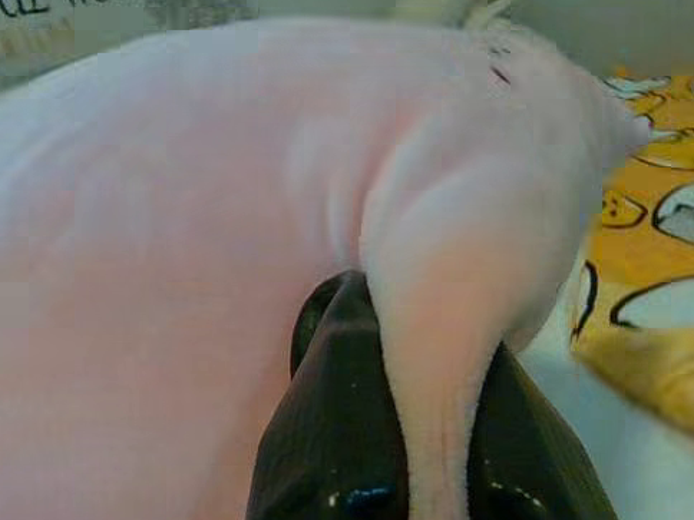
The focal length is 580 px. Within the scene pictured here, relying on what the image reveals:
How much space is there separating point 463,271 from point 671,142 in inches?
33.68

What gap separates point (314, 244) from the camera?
0.381 feet

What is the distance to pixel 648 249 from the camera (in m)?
0.532

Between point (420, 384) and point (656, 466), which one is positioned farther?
point (656, 466)

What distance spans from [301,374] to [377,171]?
5.9 centimetres

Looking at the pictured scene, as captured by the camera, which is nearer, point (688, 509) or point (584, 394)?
point (688, 509)

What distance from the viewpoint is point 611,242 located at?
1.826ft

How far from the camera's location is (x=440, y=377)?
64 mm

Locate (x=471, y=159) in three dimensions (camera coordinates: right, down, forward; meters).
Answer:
(0.024, -0.019, 0.111)

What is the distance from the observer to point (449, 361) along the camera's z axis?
0.065m

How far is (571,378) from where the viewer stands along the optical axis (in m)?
0.400

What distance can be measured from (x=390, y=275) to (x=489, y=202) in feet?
0.082

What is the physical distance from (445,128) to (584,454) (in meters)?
0.076

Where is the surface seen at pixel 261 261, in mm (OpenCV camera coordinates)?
(-17, 0, 117)

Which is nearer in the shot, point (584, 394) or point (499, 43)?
point (499, 43)

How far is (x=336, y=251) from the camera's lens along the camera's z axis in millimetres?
114

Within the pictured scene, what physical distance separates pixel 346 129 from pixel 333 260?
3.1cm

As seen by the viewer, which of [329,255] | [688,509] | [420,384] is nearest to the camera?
[420,384]

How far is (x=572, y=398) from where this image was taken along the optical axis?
0.382 metres

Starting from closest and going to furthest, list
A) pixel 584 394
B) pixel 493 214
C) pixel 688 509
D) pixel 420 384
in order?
pixel 420 384 < pixel 493 214 < pixel 688 509 < pixel 584 394

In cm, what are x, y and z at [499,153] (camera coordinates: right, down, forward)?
(3.0, -2.1, 11.4)

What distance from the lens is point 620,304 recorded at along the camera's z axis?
1.514 feet

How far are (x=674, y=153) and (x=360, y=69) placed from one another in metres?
0.756
